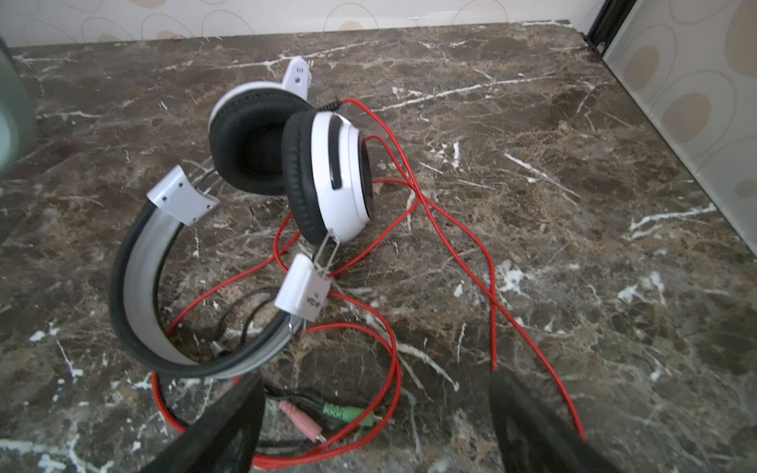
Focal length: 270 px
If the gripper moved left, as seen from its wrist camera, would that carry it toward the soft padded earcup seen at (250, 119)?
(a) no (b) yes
b
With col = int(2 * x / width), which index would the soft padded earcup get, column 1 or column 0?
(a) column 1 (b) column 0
b
